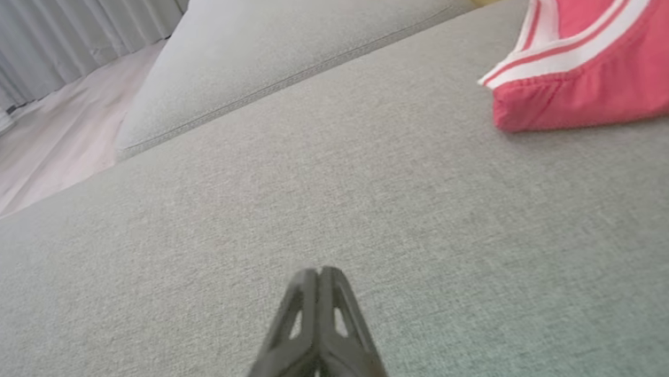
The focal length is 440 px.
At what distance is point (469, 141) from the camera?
0.240 meters

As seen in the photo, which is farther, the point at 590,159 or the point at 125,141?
the point at 125,141

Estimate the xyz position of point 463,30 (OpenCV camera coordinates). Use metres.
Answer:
(0.107, -0.129, 0.385)

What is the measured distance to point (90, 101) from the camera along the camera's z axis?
2.660 meters

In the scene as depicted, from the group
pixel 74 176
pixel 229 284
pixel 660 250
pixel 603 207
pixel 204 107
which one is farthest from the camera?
pixel 74 176

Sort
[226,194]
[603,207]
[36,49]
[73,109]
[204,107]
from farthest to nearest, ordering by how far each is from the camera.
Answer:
[36,49]
[73,109]
[204,107]
[226,194]
[603,207]

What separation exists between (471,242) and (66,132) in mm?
2622

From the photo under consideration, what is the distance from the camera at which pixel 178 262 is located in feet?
0.766

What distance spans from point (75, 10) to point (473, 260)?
4.040 m

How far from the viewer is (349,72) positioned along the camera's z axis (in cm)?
39.8

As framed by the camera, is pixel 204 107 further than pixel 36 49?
No

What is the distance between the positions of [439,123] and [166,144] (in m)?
0.268

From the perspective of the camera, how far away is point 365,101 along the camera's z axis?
1.056ft

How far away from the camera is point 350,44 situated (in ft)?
1.939

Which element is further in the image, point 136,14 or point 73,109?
point 136,14

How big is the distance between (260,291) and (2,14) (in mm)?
4167

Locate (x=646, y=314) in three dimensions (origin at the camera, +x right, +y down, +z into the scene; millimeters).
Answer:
(103, 41, 142)

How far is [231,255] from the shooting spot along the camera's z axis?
224mm

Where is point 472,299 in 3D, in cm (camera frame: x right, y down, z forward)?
(5.2, 4.2, 16.4)

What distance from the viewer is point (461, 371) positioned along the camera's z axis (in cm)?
14.4

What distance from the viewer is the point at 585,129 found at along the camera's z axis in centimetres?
21.9

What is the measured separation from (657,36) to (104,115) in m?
2.498

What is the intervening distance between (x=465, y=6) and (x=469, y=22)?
0.242m
